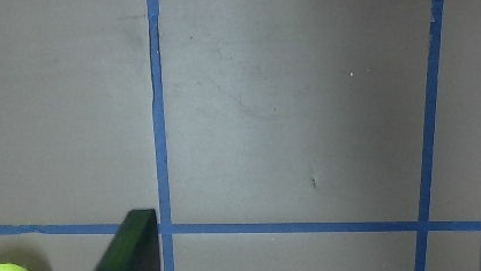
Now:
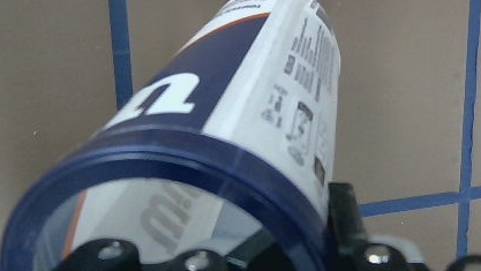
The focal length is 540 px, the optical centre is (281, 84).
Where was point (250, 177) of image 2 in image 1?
moved
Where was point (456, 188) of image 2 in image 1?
out of view
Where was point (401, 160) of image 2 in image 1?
out of view
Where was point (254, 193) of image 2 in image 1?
moved
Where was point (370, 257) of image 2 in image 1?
on the gripper
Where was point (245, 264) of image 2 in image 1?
on the gripper
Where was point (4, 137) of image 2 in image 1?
out of view
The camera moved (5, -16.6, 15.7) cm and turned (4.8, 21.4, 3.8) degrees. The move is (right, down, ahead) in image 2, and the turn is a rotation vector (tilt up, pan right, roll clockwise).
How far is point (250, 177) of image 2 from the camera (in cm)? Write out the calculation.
In image 1: it moved, so can't triangulate
Depth ~ 11.4 cm
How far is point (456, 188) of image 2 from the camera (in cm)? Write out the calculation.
In image 1: out of view, so can't triangulate
Depth ~ 39.6 cm
